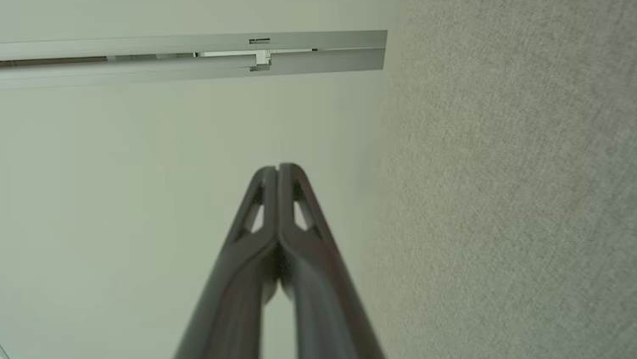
depth reading for pixel 198,193 (m): 0.881
distance from pixel 198,193 to pixel 538,258 (m): 0.761
range to pixel 605,14 (m): 0.159
pixel 276,120 depth (from camera) (m): 0.798
camera-to-pixel 124,115 distance (m): 0.745
